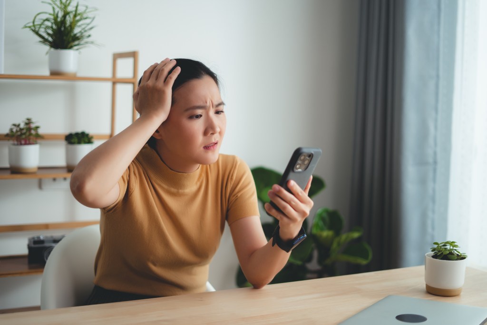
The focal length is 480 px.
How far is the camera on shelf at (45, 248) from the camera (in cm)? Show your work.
Edges: (28, 238), (63, 238)
True span ≈ 15.8 cm
Span in the image = 63 - 28 = 35 px
Depth = focal length × true span / span in the image = 480 × 15.8 / 35 = 216.7 cm
